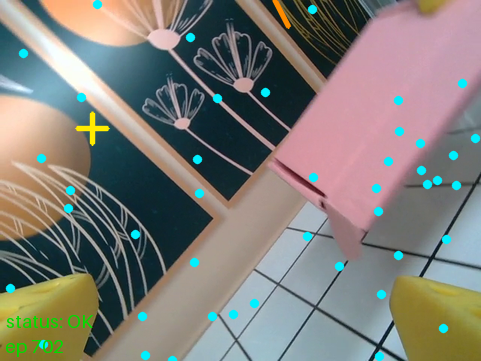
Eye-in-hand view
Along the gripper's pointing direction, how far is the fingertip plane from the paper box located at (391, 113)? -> 3.9 inches.
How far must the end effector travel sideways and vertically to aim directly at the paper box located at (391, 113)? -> 3.3 inches to the right and 1.3 inches up.
